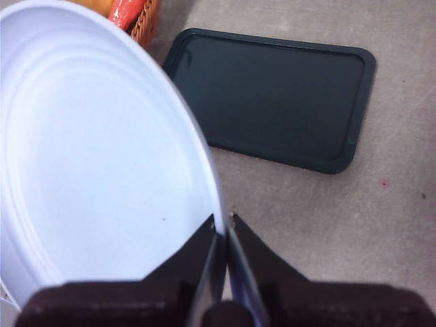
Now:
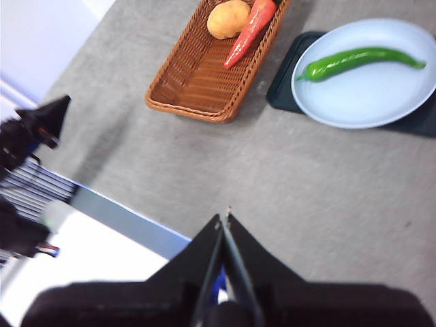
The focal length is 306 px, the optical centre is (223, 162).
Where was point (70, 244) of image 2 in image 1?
out of view
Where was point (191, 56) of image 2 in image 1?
hidden
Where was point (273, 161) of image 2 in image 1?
hidden
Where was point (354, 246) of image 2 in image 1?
hidden
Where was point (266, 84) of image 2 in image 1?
hidden
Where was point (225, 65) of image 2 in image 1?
hidden
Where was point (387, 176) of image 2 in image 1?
[281, 222]
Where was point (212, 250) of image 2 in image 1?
on the gripper
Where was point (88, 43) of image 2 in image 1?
out of view
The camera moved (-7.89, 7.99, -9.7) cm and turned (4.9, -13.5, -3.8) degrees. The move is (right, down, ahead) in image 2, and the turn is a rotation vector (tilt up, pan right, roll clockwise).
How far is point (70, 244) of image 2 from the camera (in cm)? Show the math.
In image 1: out of view, so can't triangulate
Depth by eye ≈ 57.4 cm
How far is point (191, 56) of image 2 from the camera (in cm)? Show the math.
In image 1: hidden, so can't triangulate
Depth by eye ≈ 60.5 cm
